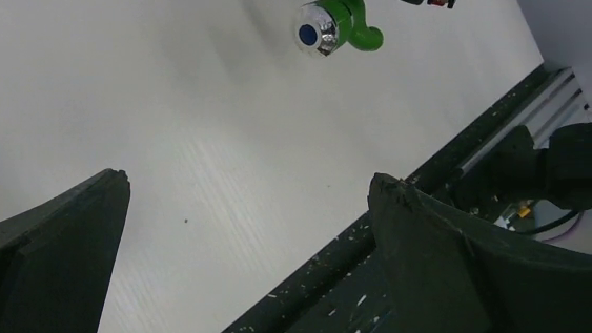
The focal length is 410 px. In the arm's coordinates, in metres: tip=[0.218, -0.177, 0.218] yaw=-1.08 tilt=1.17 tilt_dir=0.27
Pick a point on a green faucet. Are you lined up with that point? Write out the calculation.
Green faucet: pixel (342, 26)
Where the gripper would land if it went straight down: (131, 206)
Offset right in the picture ≈ 0.111 m
Offset up in the picture ≈ 0.120 m
Picture right, in the arm's axes = (cos(yaw), sin(yaw)) = (cos(-1.08), sin(-1.08)) = (0.471, -0.882)
Picture up, in the arm's axes = (-sin(yaw), cos(yaw)) = (0.882, 0.471)
Move = offset right × picture right + offset up × picture up = 0.111 × (0.471, -0.882) + 0.120 × (0.882, 0.471) = (0.158, -0.041) m
Target = tip + move = (0.218, -0.177) + (0.158, -0.041) = (0.376, -0.218) m
Distance to move = √(0.158² + (-0.041)²) = 0.163 m
Lined up (within 0.02 m)? 0.163 ≥ 0.02, so no
